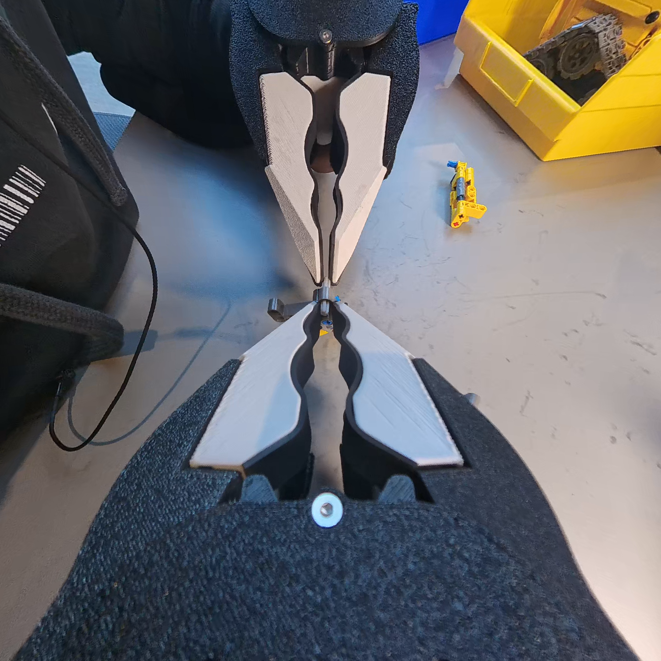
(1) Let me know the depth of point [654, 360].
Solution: 0.199 meters
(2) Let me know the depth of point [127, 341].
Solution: 0.166 meters
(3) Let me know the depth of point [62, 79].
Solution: 0.157 meters
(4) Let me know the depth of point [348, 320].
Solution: 0.117 meters
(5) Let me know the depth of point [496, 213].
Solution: 0.251 meters
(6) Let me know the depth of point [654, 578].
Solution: 0.140 meters
